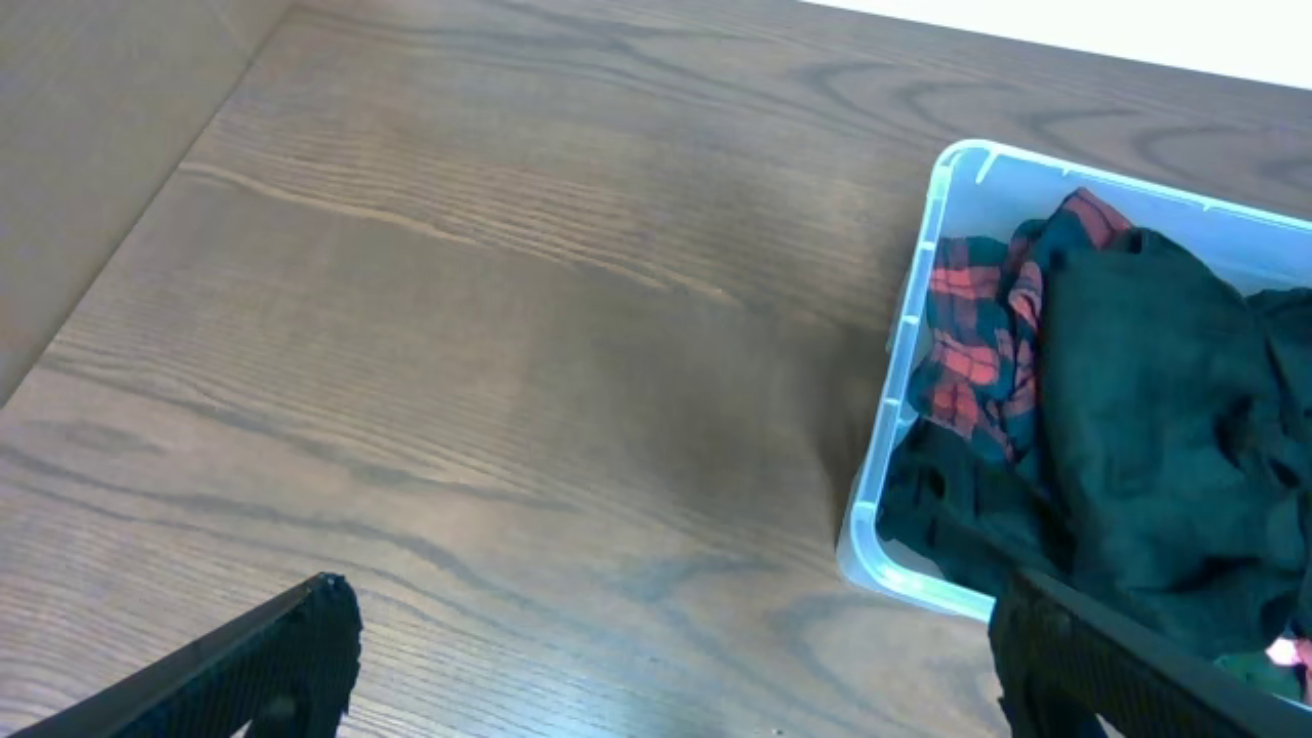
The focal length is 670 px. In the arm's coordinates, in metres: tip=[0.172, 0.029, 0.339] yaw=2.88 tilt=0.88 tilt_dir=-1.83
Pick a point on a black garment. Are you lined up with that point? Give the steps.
Black garment: pixel (1173, 359)
Where the gripper would land if it went straight down: (658, 654)
Offset right in the image ≈ 0.254 m
Offset up in the image ≈ 0.133 m
Image right, in the arm's axes = (cos(yaw), sin(yaw)) = (cos(2.88), sin(2.88)) = (-0.966, 0.259)
Image up, in the arm's axes = (-sin(yaw), cos(yaw)) = (-0.259, -0.966)
Move = offset right · image right + offset up · image up = 0.254 · (-0.966, 0.259) + 0.133 · (-0.259, -0.966) = (-0.280, -0.063) m
Goal = tip + move = (0.172, 0.029) + (-0.280, -0.063) = (-0.108, -0.034) m
Length of the move = √((-0.280)² + (-0.063)²) = 0.287 m
Lined up (within 0.02 m)? 0.287 ≥ 0.02, so no
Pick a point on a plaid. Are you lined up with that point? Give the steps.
Plaid: pixel (972, 380)
Where the gripper would land if it went straight down: (658, 654)
Offset right in the image ≈ 0.164 m
Offset up in the image ≈ 0.131 m
Image right, in the arm's axes = (cos(yaw), sin(yaw)) = (cos(2.88), sin(2.88)) = (-0.966, 0.259)
Image up, in the arm's axes = (-sin(yaw), cos(yaw)) = (-0.259, -0.966)
Move = offset right · image right + offset up · image up = 0.164 · (-0.966, 0.259) + 0.131 · (-0.259, -0.966) = (-0.192, -0.084) m
Goal = tip + move = (0.172, 0.029) + (-0.192, -0.084) = (-0.020, -0.055) m
Length of the move = √((-0.192)² + (-0.084)²) = 0.210 m
Lined up (within 0.02 m)? 0.210 ≥ 0.02, so no
